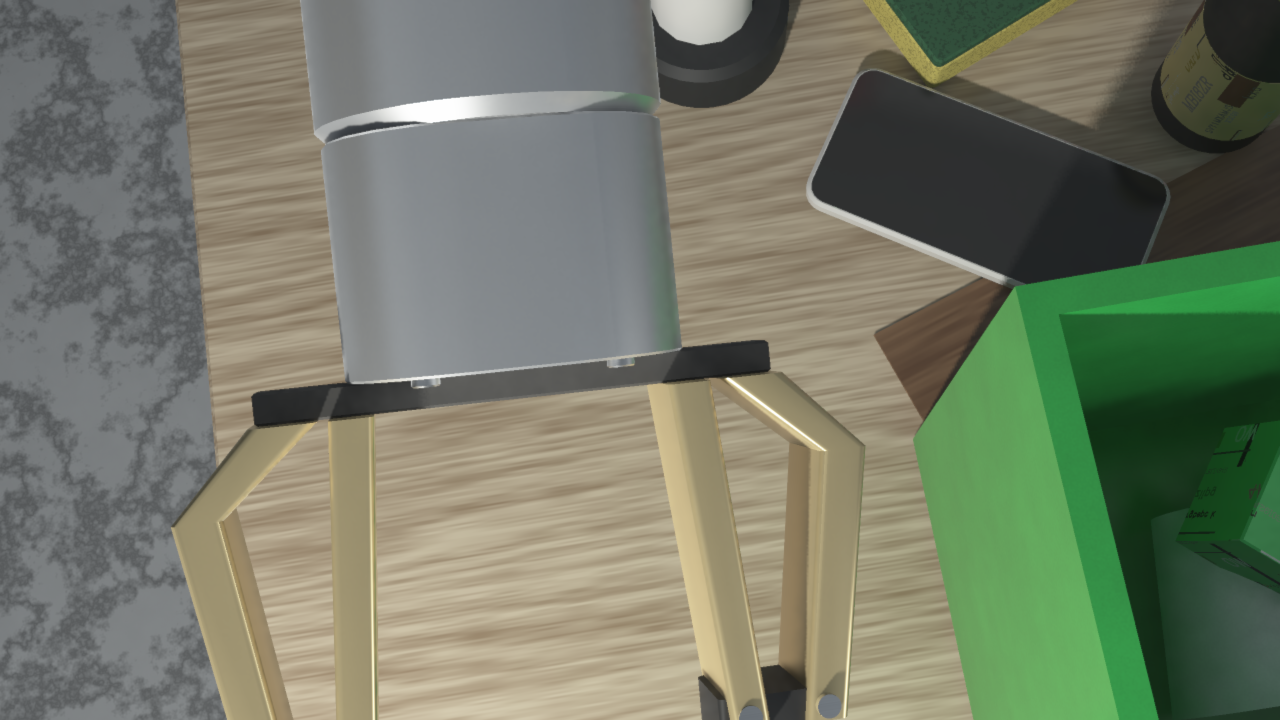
The segment joining the cup located at column 1214, row 631 and the point at column 357, row 626 has a length of 394 mm.
The segment joining the phone located at column 980, row 186 and the point at column 1223, row 199 has a length of 107 mm.
The segment joining the point at column 207, row 31 and the point at column 575, row 494 has a length of 282 mm.
The segment joining the point at column 38, row 217 and the point at column 320, row 409 has a length of 1365 mm.
